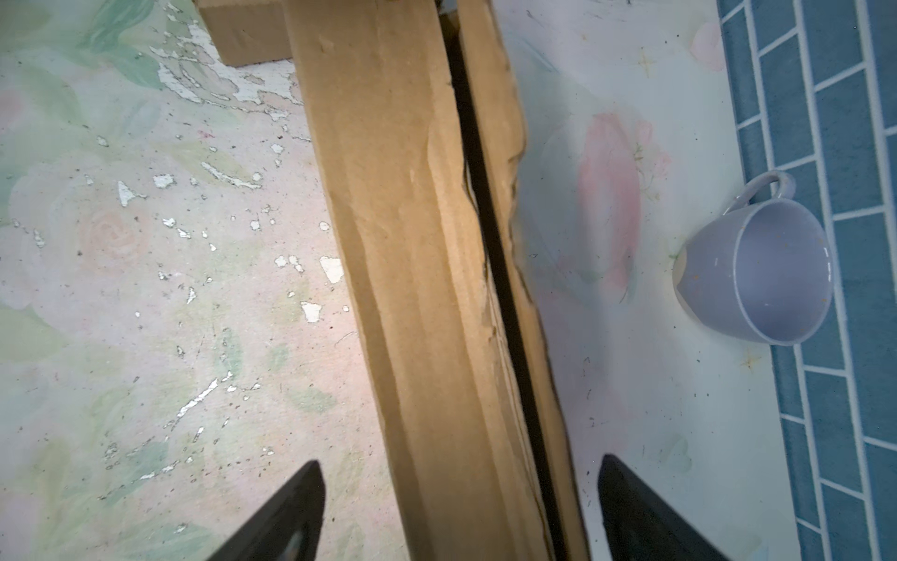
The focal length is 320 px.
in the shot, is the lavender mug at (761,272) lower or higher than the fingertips Higher
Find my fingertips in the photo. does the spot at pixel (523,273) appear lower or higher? Higher
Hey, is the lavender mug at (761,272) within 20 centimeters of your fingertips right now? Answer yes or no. No
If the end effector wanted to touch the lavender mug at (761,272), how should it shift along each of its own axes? Right by 31.6 centimeters / down by 3.9 centimeters / forward by 23.3 centimeters
